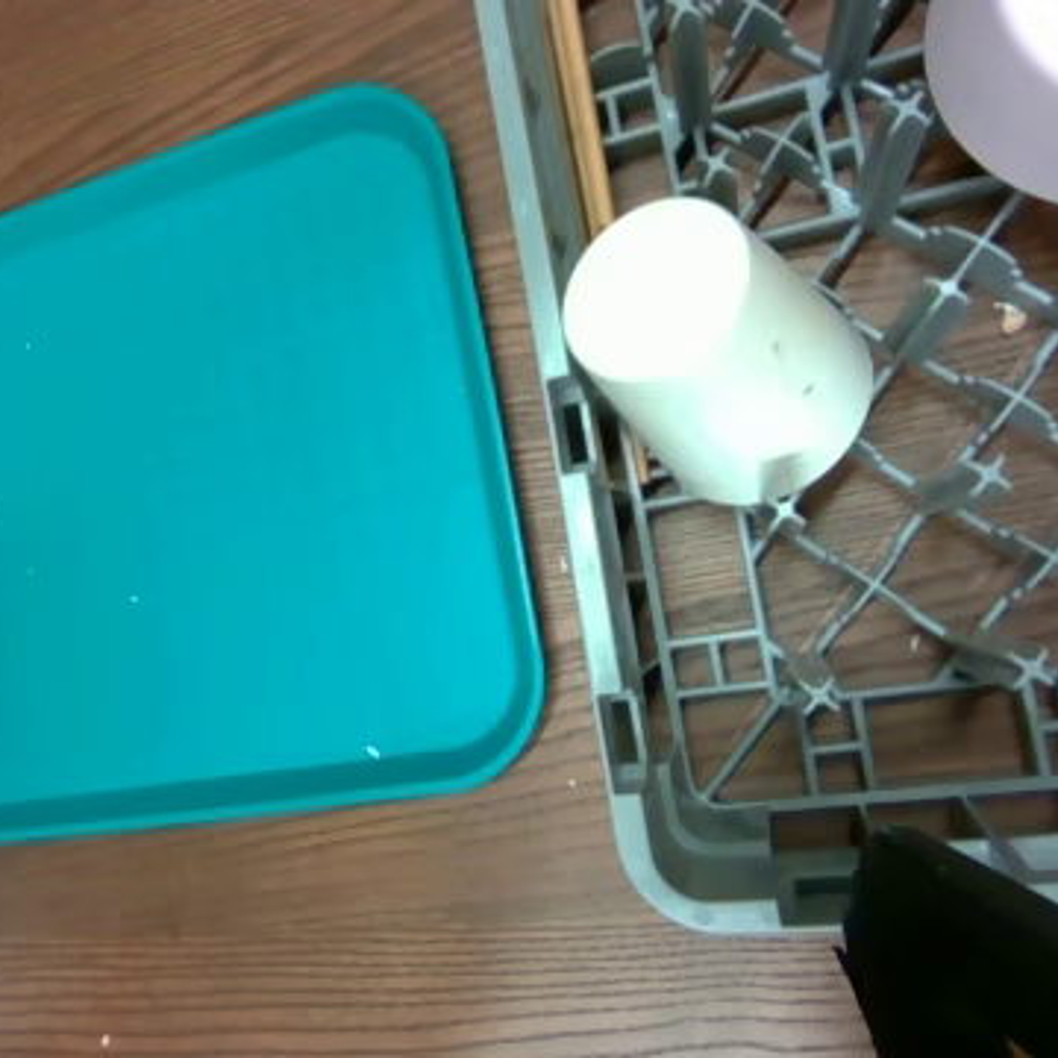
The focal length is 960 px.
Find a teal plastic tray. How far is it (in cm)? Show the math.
Location: (151, 562)
Endpoints: (74, 189), (185, 820)
Apparent size = sqrt((185 - 74)^2 + (820 - 189)^2) = 641 px
Actual size ≈ 30.2 cm
Distance = focal length * actual size / apparent size = 960 * 30.2 / 641 = 45.2 cm
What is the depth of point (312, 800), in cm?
39.9
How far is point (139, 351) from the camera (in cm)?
45.6
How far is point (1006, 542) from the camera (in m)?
0.323
